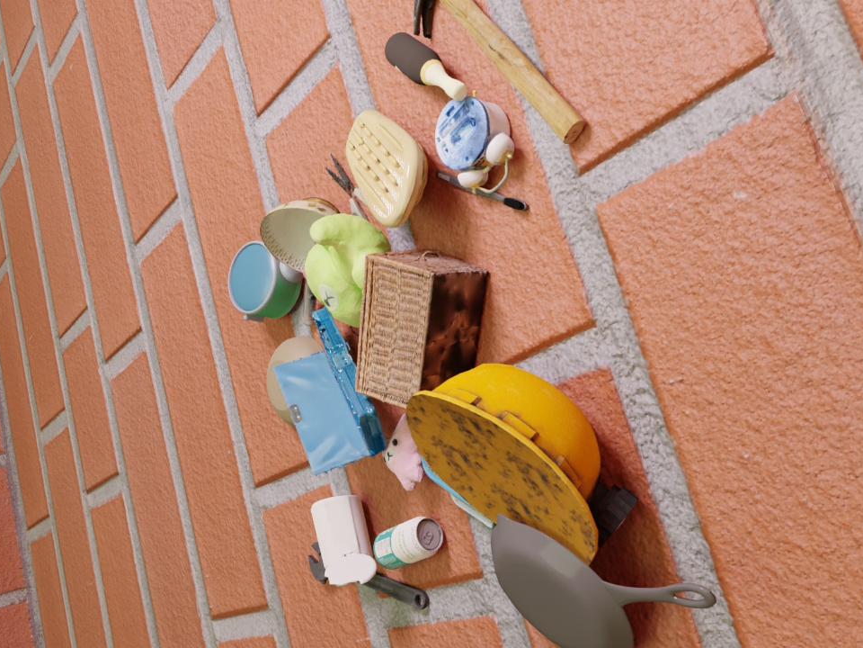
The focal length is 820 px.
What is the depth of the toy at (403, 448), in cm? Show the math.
Edge pixels: (397, 423), (419, 482)
True span ≈ 8.6 cm
Span in the image = √((419 - 397)² + (482 - 423)²) = 63 px
Depth = focal length × true span / span in the image = 820 × 8.6 / 63 = 111.9 cm
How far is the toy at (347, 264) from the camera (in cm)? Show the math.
Edge pixels: (371, 223), (333, 317)
True span ≈ 14.1 cm
Span in the image = √((371 - 333)² + (317 - 223)²) = 101 px
Depth = focal length × true span / span in the image = 820 × 14.1 / 101 = 114.5 cm
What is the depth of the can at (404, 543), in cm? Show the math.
Edge pixels: (374, 557), (443, 530)
True span ≈ 10.1 cm
Span in the image = √((443 - 374)² + (557 - 530)²) = 74 px
Depth = focal length × true span / span in the image = 820 × 10.1 / 74 = 111.9 cm
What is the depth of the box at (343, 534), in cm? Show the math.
Edge pixels: (333, 495), (354, 582)
True span ≈ 12.9 cm
Span in the image = √((354 - 333)² + (582 - 495)²) = 89 px
Depth = focal length × true span / span in the image = 820 × 12.9 / 89 = 118.9 cm
